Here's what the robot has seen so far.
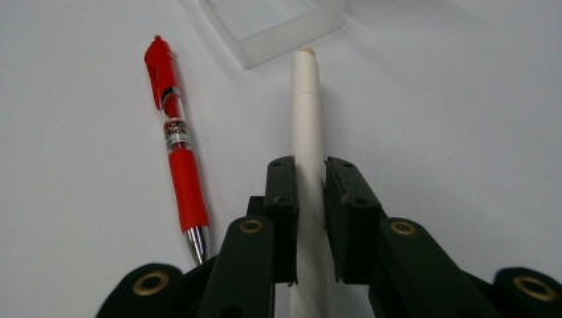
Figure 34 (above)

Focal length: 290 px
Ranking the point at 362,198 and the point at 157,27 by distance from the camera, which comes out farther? The point at 157,27
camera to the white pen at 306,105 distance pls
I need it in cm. Roughly 10.3 cm
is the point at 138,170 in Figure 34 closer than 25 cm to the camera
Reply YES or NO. YES
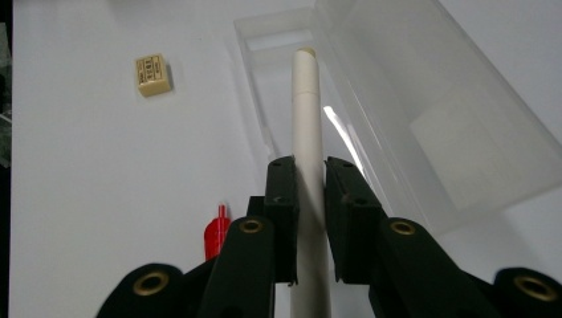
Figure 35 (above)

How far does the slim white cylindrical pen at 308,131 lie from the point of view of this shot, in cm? Roughly 9.7 cm
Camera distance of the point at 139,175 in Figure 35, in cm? Roughly 20.0 cm
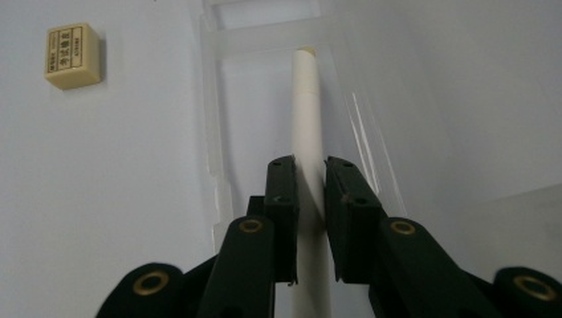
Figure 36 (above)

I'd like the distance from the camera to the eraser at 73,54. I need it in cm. Roughly 15.2 cm
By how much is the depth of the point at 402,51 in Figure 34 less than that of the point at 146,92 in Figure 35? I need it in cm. 6.3 cm
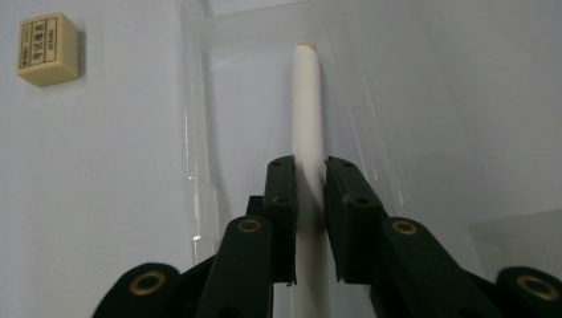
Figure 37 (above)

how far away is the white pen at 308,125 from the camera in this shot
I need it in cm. Roughly 10.3 cm
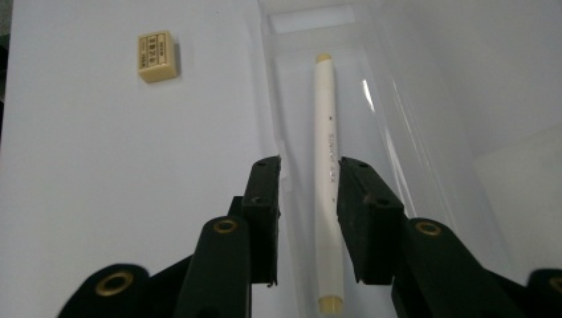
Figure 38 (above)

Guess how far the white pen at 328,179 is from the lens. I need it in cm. Roughly 15.8 cm
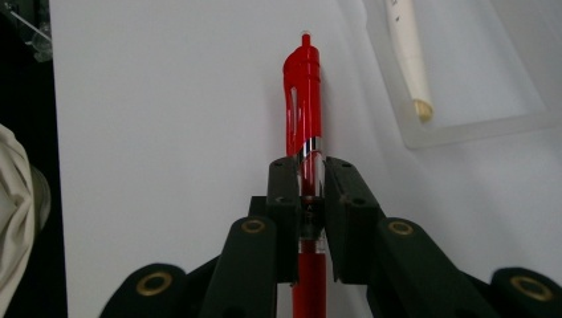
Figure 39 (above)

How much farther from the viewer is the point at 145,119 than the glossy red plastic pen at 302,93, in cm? Roughly 4.6 cm
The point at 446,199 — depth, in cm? Roughly 12.0 cm
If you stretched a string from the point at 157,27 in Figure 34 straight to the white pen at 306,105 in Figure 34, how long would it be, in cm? Roughly 15.3 cm
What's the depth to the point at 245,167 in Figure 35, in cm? Roughly 20.1 cm
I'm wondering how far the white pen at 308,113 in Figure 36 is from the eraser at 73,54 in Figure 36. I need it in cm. Roughly 13.7 cm
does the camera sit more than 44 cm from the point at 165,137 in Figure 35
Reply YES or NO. NO
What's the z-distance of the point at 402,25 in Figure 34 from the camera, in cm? Roughly 17.5 cm
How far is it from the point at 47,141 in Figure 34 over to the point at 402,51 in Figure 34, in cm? Roughly 20.5 cm
